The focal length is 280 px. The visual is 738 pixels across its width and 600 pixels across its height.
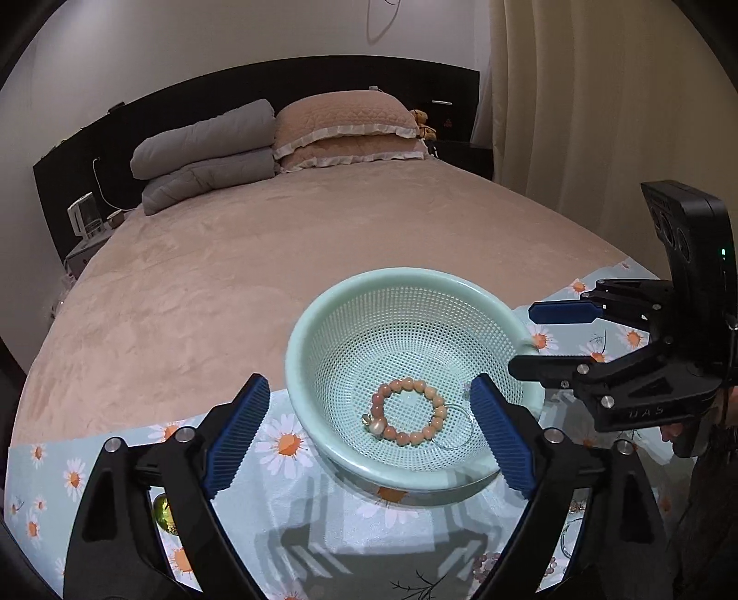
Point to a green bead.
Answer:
[162,508]

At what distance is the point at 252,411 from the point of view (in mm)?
96

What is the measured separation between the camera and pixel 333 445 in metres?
0.156

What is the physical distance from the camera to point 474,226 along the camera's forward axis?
1.870 feet

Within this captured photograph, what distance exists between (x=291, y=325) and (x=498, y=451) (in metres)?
0.296

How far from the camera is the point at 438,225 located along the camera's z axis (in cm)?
57.6

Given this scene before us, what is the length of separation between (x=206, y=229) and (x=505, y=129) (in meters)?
1.505

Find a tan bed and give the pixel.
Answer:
[276,259]

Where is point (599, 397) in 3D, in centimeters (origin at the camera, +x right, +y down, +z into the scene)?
(11.1, 4.6, 9.7)

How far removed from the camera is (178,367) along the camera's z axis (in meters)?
0.288

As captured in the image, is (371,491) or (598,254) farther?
(598,254)

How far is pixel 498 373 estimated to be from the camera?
249mm

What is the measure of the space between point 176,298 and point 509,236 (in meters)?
0.648

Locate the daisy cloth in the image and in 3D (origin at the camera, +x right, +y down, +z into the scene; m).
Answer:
(286, 508), at (-0.065, 0.164, 0.174)

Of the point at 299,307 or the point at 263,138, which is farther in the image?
the point at 263,138

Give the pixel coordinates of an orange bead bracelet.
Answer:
[408, 410]

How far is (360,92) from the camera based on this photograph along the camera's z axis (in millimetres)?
1090

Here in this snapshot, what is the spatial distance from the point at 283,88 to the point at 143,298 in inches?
51.33

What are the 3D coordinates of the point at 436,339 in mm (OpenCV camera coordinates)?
(75, 44, 308)

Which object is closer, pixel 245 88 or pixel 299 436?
pixel 299 436

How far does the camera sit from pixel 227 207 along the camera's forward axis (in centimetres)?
75.3

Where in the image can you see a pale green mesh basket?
(323, 323)

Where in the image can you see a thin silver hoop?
(454, 426)
